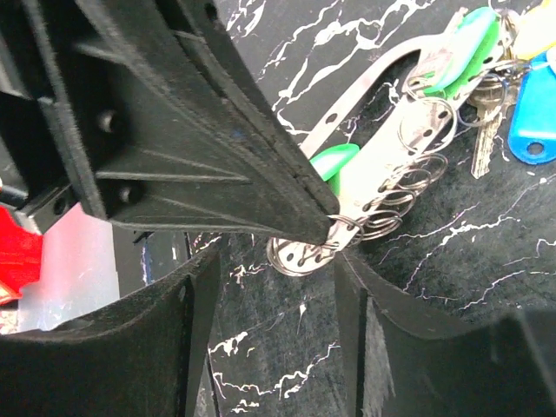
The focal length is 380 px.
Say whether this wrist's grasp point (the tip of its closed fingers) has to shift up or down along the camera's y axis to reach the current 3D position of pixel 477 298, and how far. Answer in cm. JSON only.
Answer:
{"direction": "down", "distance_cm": 2.0}

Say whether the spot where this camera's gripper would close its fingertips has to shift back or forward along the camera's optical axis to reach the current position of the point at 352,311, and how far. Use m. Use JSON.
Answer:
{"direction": "back", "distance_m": 0.051}

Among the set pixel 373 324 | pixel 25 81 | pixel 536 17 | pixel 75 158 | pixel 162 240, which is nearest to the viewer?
pixel 373 324

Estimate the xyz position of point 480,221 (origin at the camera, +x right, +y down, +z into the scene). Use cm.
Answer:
(9.0, 0.6, 16.3)

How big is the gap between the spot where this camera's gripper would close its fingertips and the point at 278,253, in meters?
0.014

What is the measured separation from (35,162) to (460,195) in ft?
0.551

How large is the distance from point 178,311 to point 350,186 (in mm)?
98

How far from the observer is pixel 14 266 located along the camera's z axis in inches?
22.61

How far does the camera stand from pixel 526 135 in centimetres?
15.3

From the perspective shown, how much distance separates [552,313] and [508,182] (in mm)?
147

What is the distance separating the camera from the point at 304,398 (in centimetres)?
21.3

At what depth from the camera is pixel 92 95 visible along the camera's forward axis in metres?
0.107

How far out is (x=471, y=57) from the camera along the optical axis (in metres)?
0.157

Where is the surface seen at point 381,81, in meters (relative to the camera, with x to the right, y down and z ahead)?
(0.059, -0.073, 0.213)

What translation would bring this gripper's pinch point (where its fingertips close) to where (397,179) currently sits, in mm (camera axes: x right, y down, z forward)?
(52, -31, 8)

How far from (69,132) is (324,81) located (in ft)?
0.569

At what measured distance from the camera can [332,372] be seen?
0.203 metres

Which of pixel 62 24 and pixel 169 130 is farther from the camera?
pixel 169 130

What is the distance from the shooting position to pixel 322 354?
0.210 m

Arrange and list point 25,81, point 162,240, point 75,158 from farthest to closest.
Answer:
point 162,240 > point 75,158 > point 25,81

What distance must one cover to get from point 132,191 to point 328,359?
0.457ft

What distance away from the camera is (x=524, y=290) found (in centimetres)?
14.7

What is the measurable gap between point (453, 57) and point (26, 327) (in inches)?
27.85

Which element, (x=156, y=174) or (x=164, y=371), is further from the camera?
(x=156, y=174)

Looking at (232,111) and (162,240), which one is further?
(162,240)

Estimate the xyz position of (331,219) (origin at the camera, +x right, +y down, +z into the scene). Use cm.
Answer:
(1.9, 0.4, 13.5)

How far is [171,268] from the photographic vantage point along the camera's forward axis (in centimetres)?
34.1
